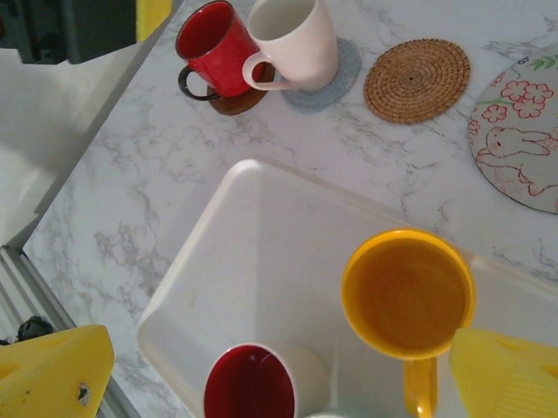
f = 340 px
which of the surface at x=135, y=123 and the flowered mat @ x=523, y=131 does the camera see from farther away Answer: The surface at x=135, y=123.
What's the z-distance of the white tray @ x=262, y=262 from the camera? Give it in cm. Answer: Approx. 37.9 cm.
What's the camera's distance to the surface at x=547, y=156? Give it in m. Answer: Approx. 0.290 m.
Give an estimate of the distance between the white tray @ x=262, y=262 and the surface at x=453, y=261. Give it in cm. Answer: Approx. 20.9 cm.
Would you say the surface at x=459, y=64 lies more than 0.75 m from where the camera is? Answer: No.
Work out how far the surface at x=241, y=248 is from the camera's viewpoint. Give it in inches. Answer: Approx. 15.7 in.
